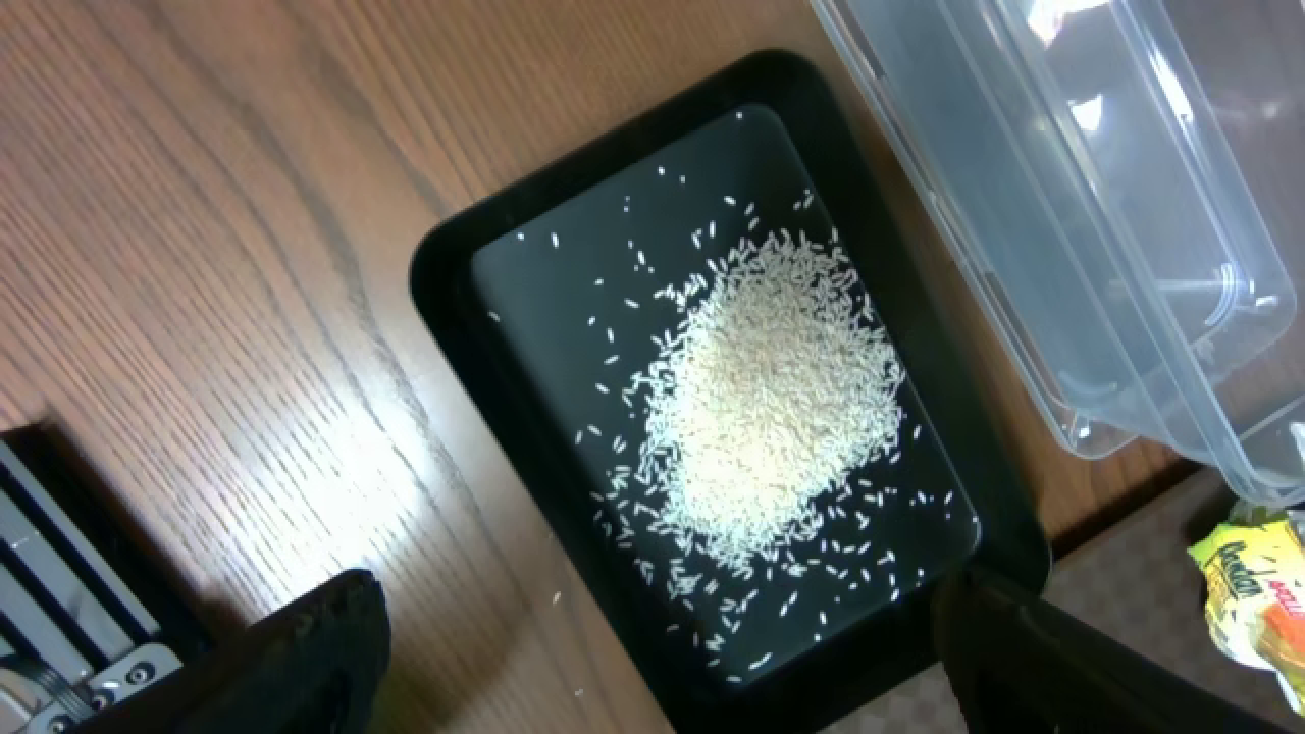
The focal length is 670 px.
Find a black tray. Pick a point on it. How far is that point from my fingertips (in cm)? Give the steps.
Where the fingertips would meet: pixel (650, 602), depth ≈ 9.5 cm
Black tray: pixel (749, 135), depth ≈ 30.0 cm
Forward = object depth - fingertip depth = 30.0 - 9.5 = 20.5 cm
Right of the fingertips ≈ 4.3 cm
Down from the fingertips ≈ -13.9 cm
Total distance = sqrt(forward^2 + right^2 + down^2) = sqrt(20.5^2 + 4.3^2 + (-13.9)^2) = 25.1 cm
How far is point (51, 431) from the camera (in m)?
0.290
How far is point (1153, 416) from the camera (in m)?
0.267
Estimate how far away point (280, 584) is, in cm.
30.7
